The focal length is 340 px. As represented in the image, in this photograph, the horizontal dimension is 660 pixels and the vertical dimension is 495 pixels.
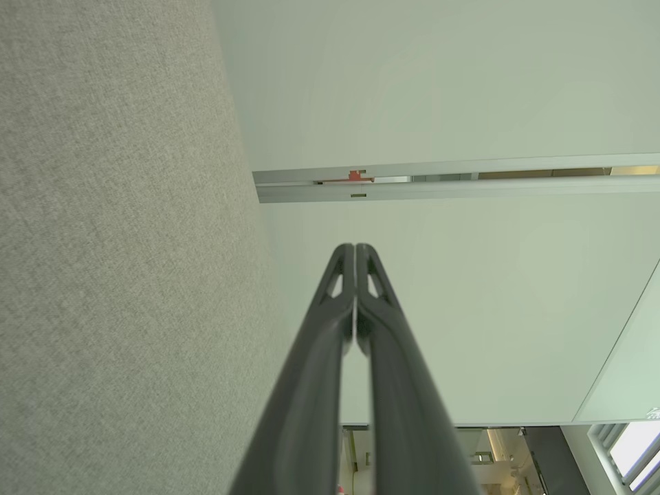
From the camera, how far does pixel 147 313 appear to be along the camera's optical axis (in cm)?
21.2

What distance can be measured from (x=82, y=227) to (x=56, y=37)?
0.295 ft

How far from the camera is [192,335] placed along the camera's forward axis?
0.858ft

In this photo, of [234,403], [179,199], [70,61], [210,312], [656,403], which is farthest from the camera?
[656,403]

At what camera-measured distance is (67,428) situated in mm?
161

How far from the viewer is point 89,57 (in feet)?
0.558

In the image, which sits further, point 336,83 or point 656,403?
point 656,403

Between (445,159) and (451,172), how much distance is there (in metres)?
0.033

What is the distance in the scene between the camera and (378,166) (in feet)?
2.310

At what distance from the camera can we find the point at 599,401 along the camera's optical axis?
3.259 ft

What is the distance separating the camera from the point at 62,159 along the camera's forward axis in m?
0.156

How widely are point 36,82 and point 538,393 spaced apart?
1271 millimetres

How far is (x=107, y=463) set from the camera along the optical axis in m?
0.183

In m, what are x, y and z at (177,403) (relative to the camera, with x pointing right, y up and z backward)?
(-0.107, -0.110, -0.241)

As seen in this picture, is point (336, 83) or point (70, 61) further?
point (336, 83)

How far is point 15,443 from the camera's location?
138mm

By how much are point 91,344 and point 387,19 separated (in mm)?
630

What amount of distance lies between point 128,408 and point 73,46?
19.6 cm

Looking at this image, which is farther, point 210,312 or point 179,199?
point 210,312

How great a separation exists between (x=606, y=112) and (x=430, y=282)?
19.95 inches

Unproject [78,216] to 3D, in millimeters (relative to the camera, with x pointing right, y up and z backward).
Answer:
(-123, 15, -165)

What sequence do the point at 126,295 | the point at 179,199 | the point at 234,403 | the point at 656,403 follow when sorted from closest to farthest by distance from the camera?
1. the point at 126,295
2. the point at 179,199
3. the point at 234,403
4. the point at 656,403

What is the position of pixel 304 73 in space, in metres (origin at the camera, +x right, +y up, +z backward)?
(-0.048, 0.329, -0.621)
